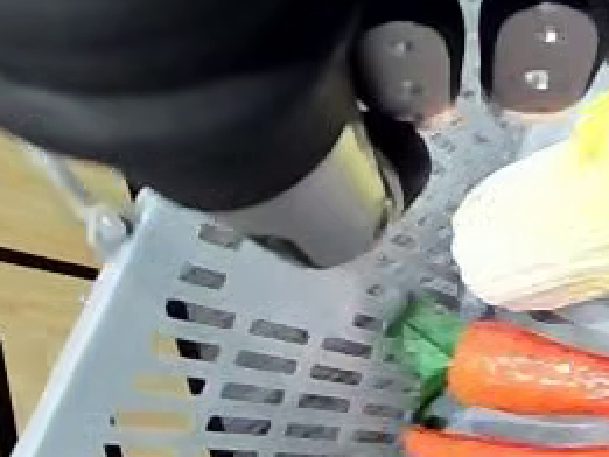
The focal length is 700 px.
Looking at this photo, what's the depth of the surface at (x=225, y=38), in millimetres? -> ~62 mm
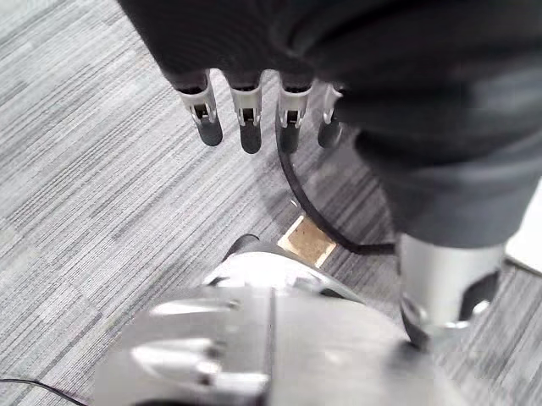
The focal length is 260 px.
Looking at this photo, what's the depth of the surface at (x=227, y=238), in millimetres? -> ~554 mm
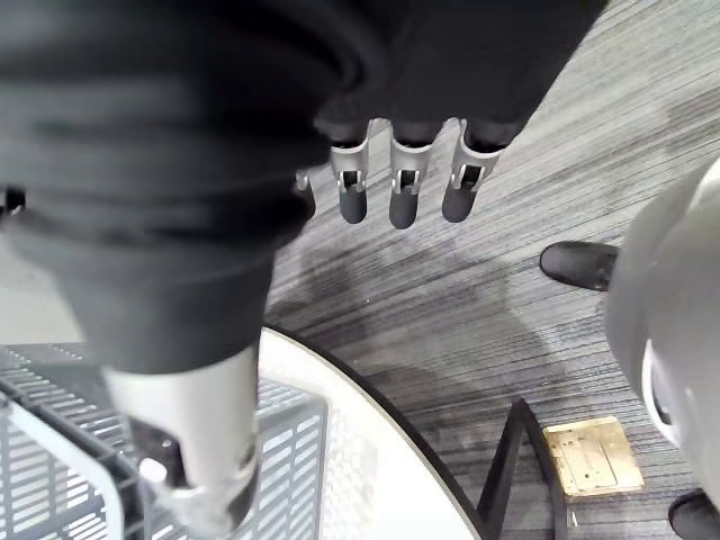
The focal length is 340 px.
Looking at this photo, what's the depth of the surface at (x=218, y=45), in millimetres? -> ~43 mm
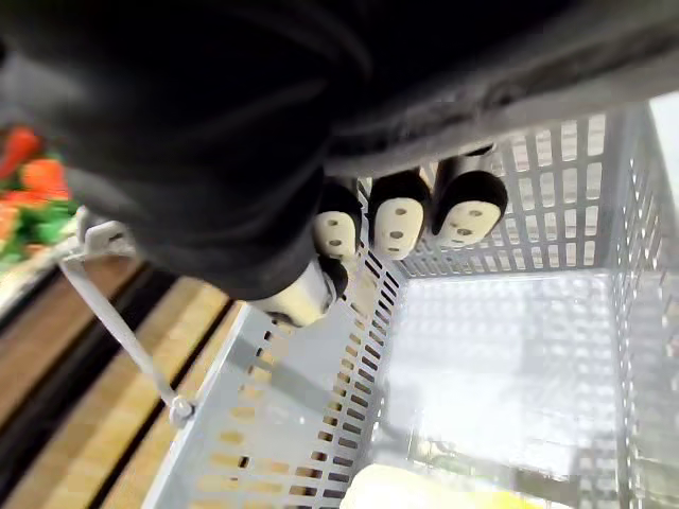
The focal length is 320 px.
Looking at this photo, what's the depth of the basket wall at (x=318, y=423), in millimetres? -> ~269 mm
